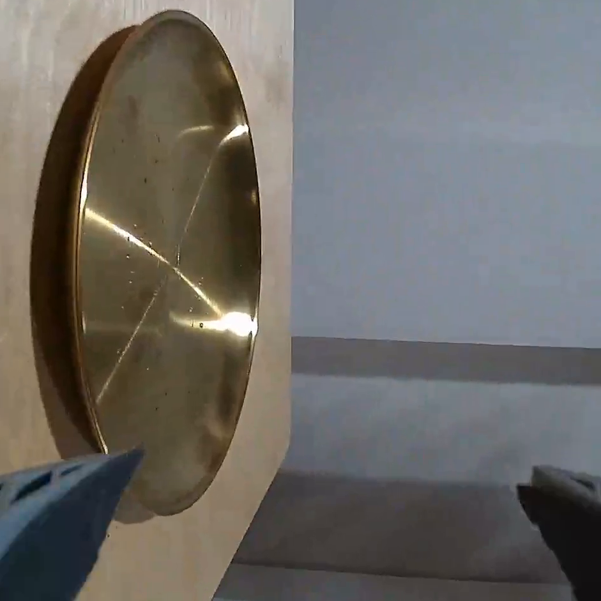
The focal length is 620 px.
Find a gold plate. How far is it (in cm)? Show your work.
Pixel: (168, 218)
Endpoints: (164, 13), (164, 514)
Size in the image = 514 - 13 = 501 px
Real size ~ 22.1 cm
Distance from the camera = focal length * real size / size in the image = 620 * 22.1 / 501 = 27.3 cm
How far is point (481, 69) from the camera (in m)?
1.605
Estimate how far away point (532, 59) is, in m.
1.585
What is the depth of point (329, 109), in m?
1.669
